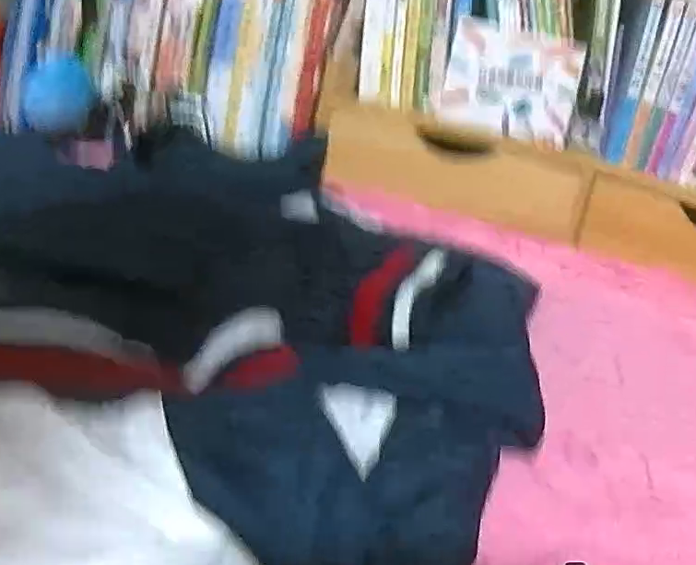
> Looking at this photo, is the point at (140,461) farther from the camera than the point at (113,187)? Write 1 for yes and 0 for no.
0
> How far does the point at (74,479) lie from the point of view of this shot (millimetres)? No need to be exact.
The point at (74,479) sits about 194 millimetres away.
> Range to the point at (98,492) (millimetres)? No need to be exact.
Roughly 192 millimetres.
